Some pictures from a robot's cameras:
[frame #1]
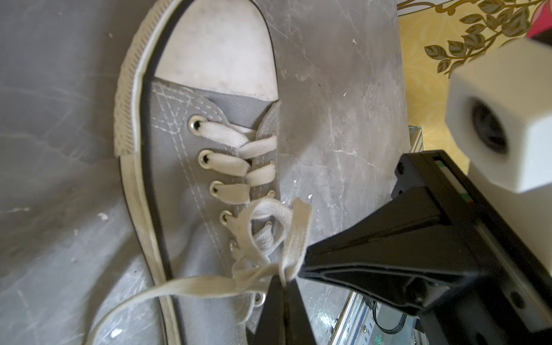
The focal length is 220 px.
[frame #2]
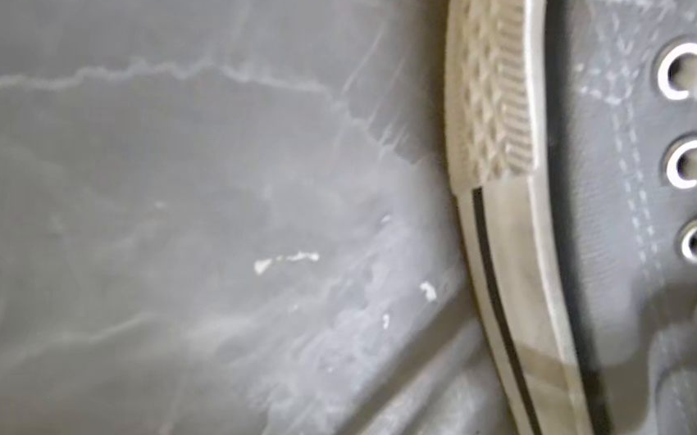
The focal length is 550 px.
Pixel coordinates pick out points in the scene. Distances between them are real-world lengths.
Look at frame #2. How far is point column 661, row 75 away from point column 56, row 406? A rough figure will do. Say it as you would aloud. eleven centimetres
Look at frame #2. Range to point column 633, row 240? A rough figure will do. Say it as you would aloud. ten centimetres
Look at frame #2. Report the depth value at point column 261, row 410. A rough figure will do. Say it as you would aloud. ten centimetres
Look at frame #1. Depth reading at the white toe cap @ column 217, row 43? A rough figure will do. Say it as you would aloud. ten centimetres
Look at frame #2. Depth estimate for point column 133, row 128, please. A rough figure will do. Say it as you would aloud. nine centimetres
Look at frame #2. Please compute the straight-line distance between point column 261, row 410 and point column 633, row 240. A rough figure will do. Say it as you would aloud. eight centimetres
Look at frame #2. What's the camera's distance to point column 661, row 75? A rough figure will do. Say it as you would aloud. nine centimetres
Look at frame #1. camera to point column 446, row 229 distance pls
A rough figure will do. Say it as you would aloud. eleven centimetres
